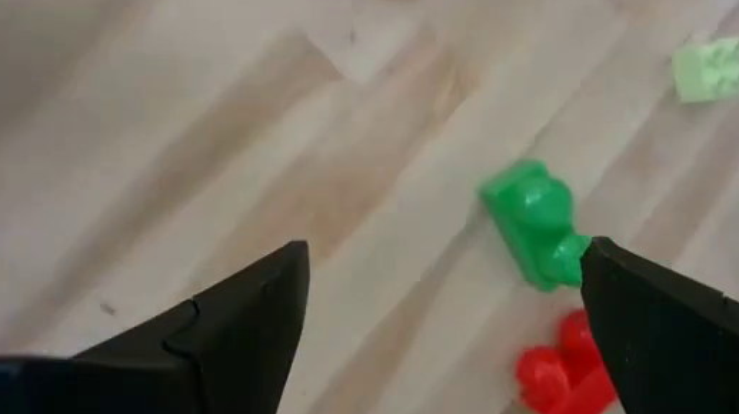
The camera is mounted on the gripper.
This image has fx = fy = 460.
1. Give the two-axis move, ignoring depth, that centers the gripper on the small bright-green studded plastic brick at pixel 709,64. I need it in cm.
16.2 centimeters right and 2.7 centimeters up in the end effector's frame.
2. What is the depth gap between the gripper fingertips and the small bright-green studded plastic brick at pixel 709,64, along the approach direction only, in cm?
Approximately 16.8 centimeters.
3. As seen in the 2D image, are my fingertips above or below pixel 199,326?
In the 2D image, the fingertips are above pixel 199,326.
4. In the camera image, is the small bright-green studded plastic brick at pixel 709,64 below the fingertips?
No.
